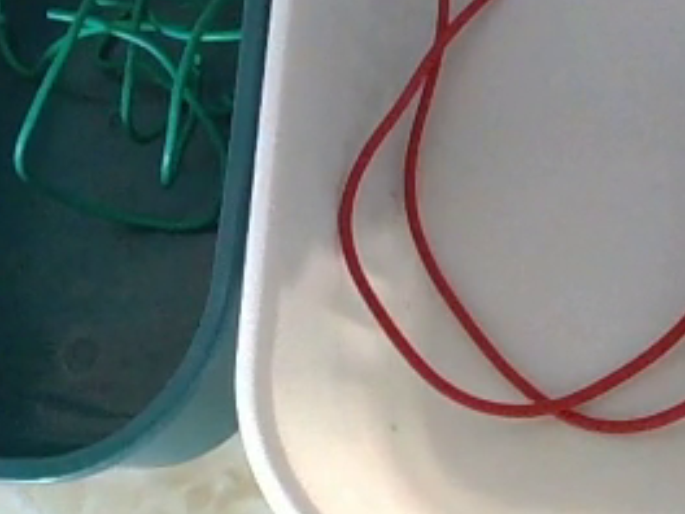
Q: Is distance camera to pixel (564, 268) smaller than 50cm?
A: Yep.
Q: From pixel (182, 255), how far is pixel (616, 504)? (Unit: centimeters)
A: 14.2
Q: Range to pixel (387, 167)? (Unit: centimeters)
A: 28.8
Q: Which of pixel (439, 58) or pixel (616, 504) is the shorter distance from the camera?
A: pixel (616, 504)
